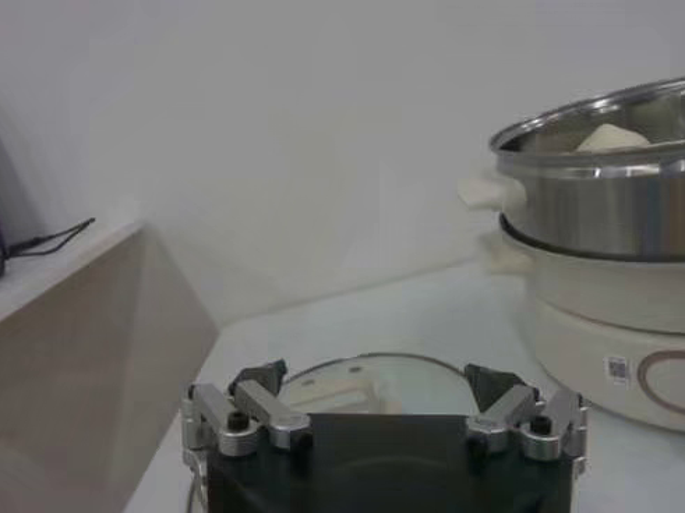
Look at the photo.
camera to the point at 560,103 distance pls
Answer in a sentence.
The camera's distance to the point at 560,103 comes out to 0.618 m.

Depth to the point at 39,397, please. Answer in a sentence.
From the lens, the point at 39,397 is about 0.832 m away.

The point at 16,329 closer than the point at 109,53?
No

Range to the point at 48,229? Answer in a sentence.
The z-distance from the camera to the point at 48,229 is 0.729 m.

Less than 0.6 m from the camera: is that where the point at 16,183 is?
No

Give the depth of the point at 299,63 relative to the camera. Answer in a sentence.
The depth at the point at 299,63 is 0.626 m.

